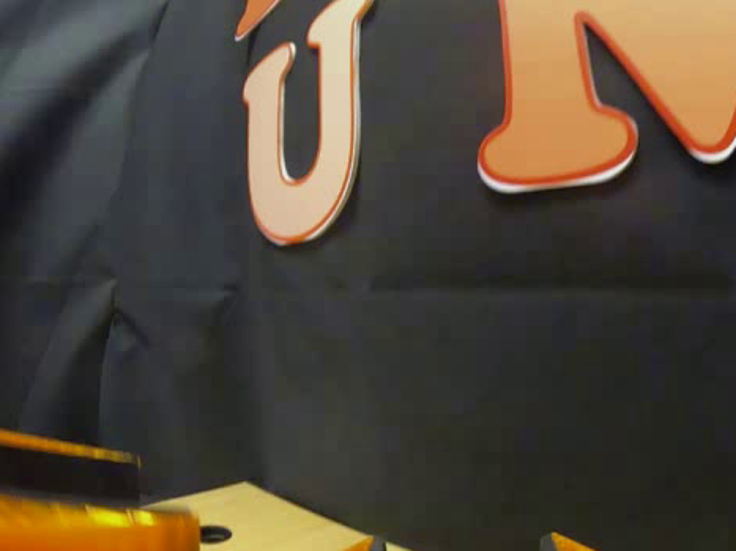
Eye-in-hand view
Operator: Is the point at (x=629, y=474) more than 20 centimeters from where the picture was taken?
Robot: Yes.
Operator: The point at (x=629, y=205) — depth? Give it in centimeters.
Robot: About 27.2 centimeters.
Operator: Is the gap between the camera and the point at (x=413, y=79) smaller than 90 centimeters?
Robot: Yes.
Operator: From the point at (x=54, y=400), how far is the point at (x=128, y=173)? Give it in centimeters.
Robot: About 49.2 centimeters.
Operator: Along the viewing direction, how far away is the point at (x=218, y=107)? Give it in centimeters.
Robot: About 72.9 centimeters.
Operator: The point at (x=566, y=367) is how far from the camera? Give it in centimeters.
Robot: About 31.1 centimeters.
